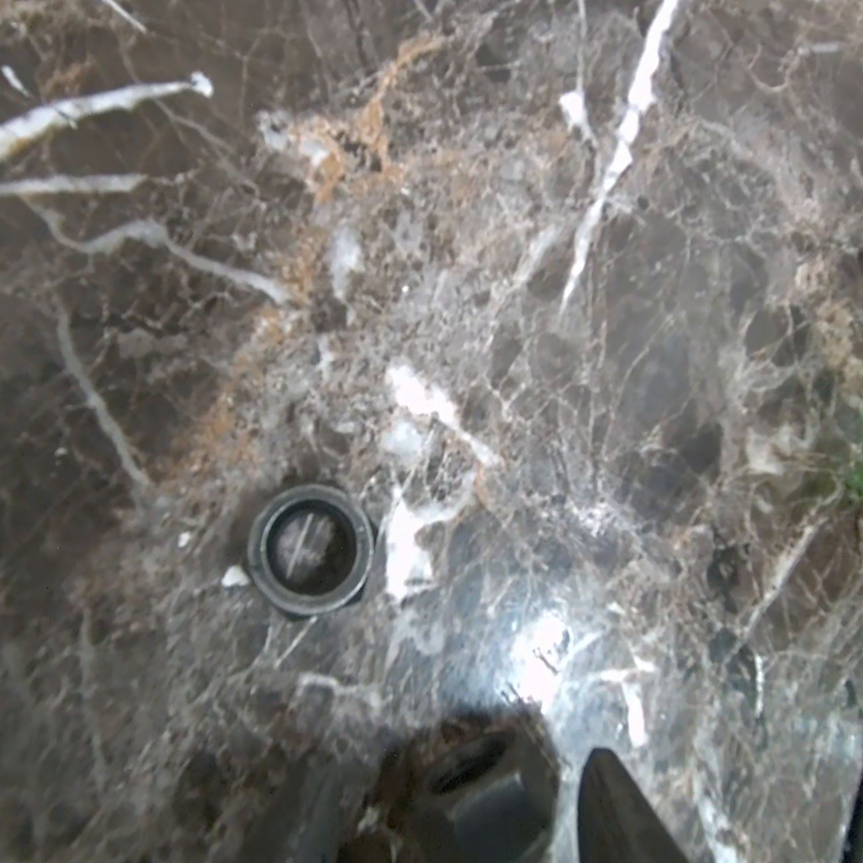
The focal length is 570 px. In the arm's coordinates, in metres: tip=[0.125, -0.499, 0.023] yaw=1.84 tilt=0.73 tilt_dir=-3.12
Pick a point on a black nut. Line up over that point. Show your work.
Black nut: pixel (489, 793)
Where the gripper would land: (457, 779)
Gap right in the picture ≈ 0.002 m
Gap up in the picture ≈ 0.001 m
Picture right, in the arm's axes = (cos(yaw), sin(yaw)) = (cos(1.84), sin(1.84)) = (-0.266, 0.964)
Picture up, in the arm's axes = (-sin(yaw), cos(yaw)) = (-0.964, -0.266)
Move = gap right * picture right + gap up * picture up = 0.002 * (-0.266, 0.964) + 0.001 * (-0.964, -0.266) = (-0.001, 0.002) m
New position = tip + move = (0.125, -0.499) + (-0.001, 0.002) = (0.124, -0.497) m
Length of the move = sqrt((-0.001)^2 + 0.002^2) = 0.002 m
Lined up already (within 0.02 m)? 0.002 < 0.02, so yes
